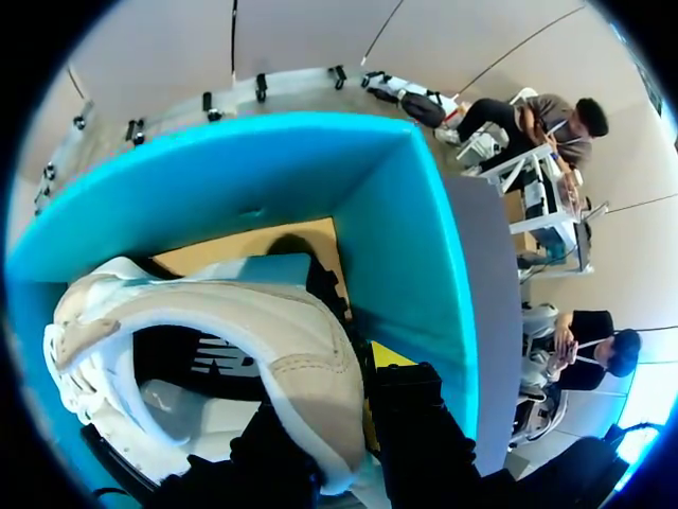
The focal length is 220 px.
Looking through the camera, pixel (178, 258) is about 15.4 centimeters away.
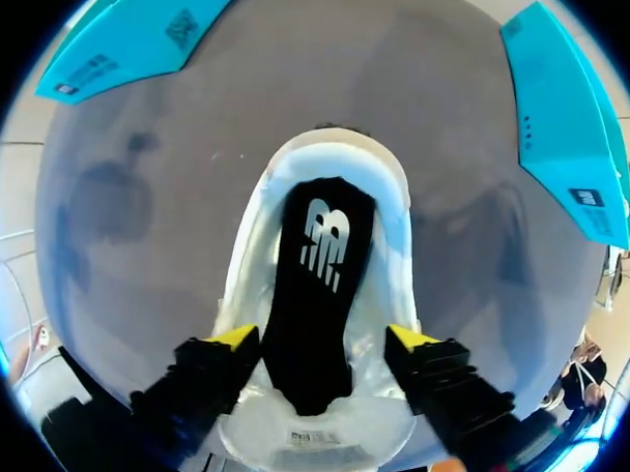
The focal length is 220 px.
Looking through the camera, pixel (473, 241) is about 17.9 centimeters away.
